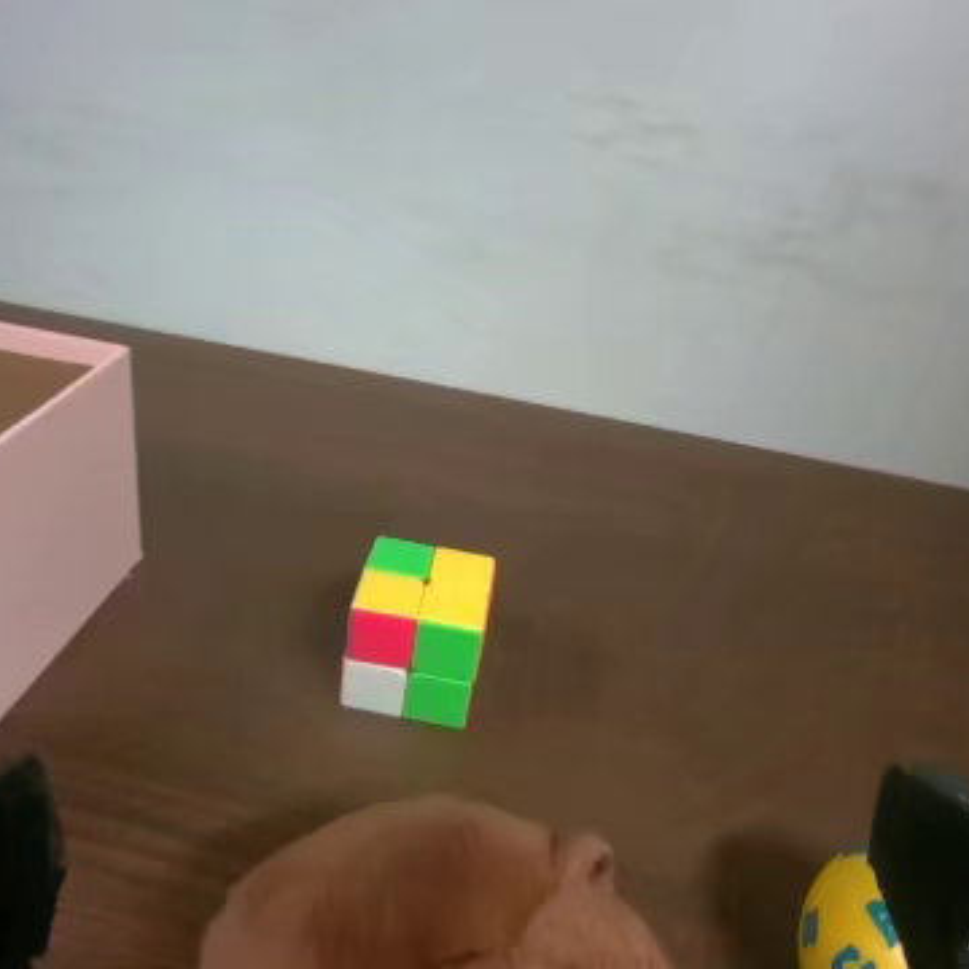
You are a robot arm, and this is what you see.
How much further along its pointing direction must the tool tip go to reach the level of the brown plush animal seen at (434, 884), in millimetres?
About 75 millimetres

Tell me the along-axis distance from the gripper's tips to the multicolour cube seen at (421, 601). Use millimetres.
About 207 millimetres

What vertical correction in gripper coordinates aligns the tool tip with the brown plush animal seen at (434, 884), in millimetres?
Down by 99 millimetres

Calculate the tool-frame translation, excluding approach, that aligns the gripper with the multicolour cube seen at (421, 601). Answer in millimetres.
Left by 22 millimetres, down by 105 millimetres

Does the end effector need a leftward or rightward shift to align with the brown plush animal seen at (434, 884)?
Left

